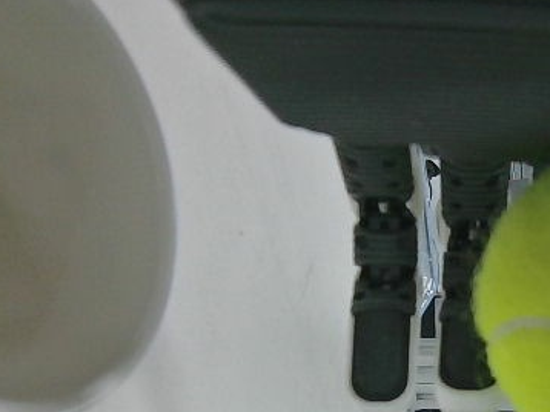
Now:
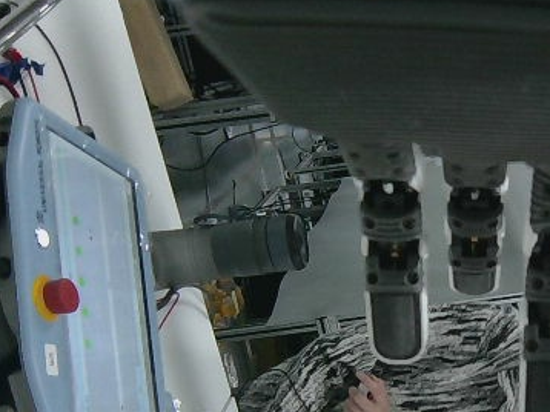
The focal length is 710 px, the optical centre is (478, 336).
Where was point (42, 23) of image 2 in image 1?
out of view
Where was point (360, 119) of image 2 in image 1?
on the gripper
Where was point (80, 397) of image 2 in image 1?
hidden
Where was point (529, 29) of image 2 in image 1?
on the gripper
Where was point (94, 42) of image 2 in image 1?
out of view
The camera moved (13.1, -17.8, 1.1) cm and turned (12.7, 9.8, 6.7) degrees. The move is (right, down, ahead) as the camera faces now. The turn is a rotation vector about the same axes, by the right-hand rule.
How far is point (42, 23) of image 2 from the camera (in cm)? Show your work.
Match in image 1: out of view, so can't triangulate
Depth ≈ 80.4 cm
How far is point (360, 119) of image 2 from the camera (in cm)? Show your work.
Match in image 1: it moves with the camera, so can't triangulate
Depth ≈ 9.1 cm
